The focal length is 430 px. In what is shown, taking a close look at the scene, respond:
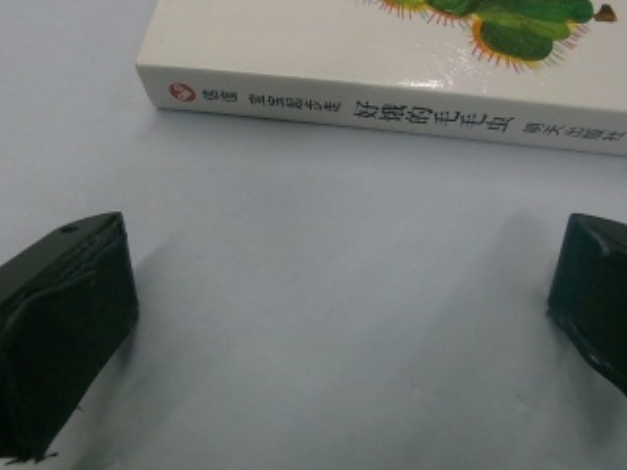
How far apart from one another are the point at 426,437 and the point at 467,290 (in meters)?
0.033

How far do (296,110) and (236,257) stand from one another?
4.1cm

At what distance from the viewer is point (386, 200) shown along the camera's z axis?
106 mm

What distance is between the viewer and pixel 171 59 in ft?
0.335

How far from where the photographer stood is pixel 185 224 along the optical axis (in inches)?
4.05

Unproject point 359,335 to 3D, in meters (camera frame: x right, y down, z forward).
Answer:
(0.010, 0.022, 0.093)

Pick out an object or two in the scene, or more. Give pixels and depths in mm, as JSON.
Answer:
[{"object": "book", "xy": [410, 73], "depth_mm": 101}]

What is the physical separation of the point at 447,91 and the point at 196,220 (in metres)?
0.067

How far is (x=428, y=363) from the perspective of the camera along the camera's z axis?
0.091 meters

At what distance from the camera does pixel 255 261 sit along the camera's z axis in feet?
0.326

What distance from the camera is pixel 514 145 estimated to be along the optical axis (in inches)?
4.46

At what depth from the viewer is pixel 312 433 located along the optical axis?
3.36 inches

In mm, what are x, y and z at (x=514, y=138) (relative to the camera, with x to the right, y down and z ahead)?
(52, -25, 110)

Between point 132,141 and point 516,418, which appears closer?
point 516,418

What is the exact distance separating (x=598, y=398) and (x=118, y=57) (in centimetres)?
14.9

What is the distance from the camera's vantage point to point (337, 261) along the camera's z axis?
0.327 feet

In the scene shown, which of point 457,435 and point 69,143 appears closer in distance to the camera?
point 457,435
